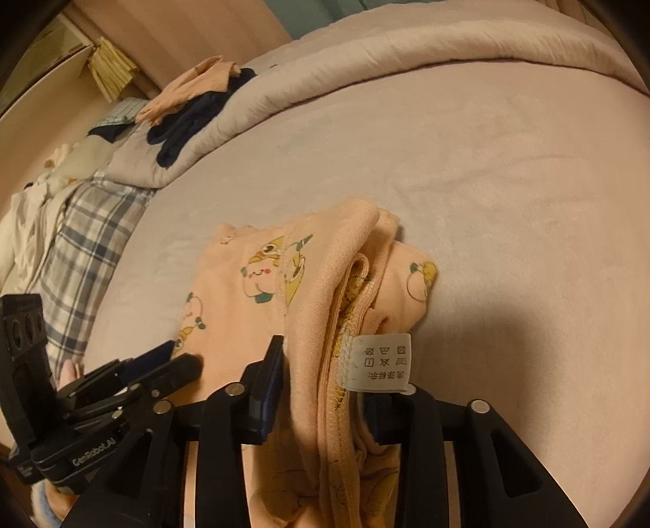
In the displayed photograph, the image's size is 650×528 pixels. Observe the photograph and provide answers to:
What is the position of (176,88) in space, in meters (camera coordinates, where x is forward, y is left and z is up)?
(0.406, 0.357, 0.462)

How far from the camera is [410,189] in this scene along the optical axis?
0.591ft

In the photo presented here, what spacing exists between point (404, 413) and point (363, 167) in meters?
0.209

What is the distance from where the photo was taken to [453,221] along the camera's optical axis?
154mm

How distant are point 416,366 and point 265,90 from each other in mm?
524

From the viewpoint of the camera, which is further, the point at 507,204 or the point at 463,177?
the point at 463,177

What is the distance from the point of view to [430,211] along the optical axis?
16.4 centimetres

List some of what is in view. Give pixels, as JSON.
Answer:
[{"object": "plaid cloth", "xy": [77, 244]}]

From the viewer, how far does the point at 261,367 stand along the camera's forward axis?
8.8 centimetres

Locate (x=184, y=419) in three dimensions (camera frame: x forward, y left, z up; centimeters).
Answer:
(6.2, 4.4, -4.6)

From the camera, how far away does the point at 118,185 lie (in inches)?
23.12

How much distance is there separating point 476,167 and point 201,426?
236 millimetres

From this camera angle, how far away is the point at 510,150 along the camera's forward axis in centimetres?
15.2

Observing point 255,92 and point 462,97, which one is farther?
point 255,92

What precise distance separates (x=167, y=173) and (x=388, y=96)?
60.9cm

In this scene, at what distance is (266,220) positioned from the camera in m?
0.239

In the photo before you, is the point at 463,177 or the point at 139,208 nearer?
the point at 463,177

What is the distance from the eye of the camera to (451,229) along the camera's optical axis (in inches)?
5.98
